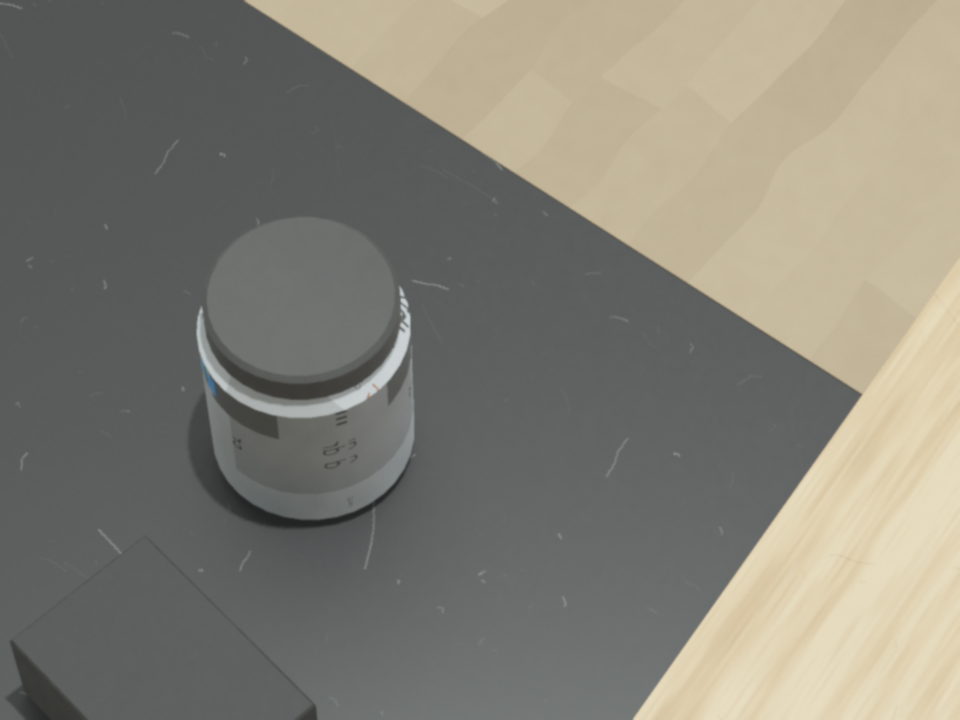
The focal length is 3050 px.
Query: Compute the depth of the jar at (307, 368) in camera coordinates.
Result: 106.3 cm
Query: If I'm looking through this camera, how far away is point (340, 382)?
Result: 106.7 cm
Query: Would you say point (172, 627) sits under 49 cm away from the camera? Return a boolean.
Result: false
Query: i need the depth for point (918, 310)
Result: 210.1 cm
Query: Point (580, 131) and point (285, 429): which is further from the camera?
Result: point (580, 131)
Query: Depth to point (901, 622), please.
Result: 112.2 cm
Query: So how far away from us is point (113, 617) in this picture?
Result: 107.7 cm
